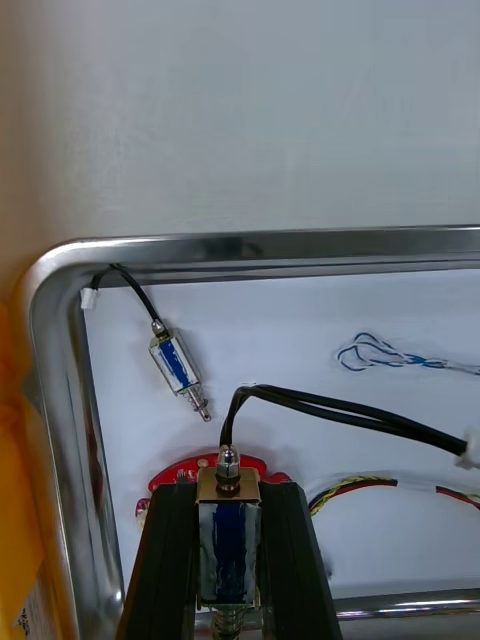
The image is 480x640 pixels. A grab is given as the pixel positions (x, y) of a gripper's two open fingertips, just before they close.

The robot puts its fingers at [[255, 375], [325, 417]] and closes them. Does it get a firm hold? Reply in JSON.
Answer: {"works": false, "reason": "slips"}

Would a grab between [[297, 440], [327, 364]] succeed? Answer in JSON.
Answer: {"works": false, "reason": "slips"}

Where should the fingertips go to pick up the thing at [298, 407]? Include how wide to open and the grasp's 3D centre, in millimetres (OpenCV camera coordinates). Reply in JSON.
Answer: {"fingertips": [[260, 424], [291, 356]], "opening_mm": 43, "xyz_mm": [25, 44, 214]}

